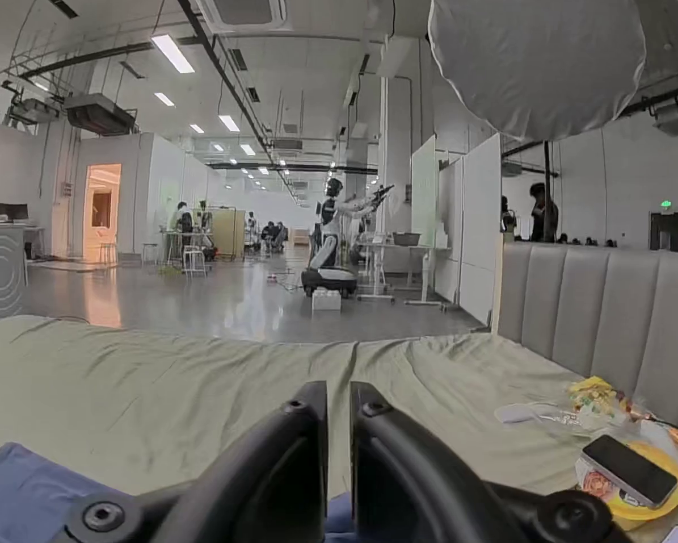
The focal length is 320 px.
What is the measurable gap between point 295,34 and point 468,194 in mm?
5082

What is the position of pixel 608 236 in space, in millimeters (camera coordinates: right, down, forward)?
(6695, -737, 6147)

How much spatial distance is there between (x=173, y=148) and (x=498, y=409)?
8.307 meters

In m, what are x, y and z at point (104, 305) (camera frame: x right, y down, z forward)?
(-2.774, 0.446, 3.161)

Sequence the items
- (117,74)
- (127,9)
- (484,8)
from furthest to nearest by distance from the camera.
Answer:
(117,74), (127,9), (484,8)

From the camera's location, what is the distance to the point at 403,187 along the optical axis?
598.9 centimetres

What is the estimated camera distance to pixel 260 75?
657.5cm

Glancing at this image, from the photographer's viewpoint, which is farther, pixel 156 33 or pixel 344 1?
pixel 344 1

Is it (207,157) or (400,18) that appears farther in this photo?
(207,157)

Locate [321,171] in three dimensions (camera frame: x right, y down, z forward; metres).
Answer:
(-0.404, -2.341, 7.339)

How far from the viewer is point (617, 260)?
591 millimetres

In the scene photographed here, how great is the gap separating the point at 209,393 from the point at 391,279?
16.972 ft

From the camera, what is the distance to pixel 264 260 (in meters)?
6.979

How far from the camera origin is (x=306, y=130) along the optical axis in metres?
7.726

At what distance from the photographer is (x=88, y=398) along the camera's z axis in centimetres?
52.2

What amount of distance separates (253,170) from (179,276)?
10.819 feet

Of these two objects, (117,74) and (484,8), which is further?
(117,74)

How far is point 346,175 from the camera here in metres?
7.381

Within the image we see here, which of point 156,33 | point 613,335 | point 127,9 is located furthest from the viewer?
point 127,9

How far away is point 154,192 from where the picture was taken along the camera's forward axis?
6.300 meters

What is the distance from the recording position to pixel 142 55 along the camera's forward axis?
498.2cm

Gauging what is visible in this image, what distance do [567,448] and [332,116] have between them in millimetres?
8371

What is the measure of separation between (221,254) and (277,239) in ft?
4.439
